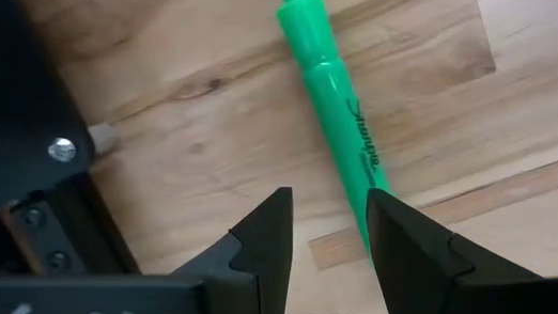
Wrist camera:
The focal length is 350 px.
The image puts the green highlighter at column 331, row 121 at a depth of 13 cm.
The image puts point column 122, row 228 at a depth of 17 cm.
The image puts point column 206, row 202 at a depth of 16 cm.
